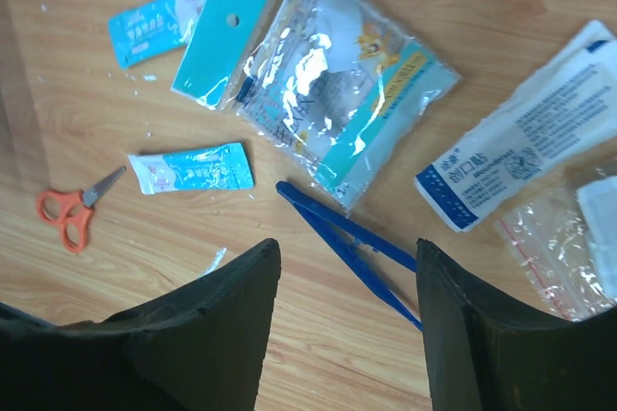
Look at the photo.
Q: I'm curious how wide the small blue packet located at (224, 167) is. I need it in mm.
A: Around 21 mm
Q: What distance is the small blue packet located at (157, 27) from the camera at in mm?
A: Around 169 mm
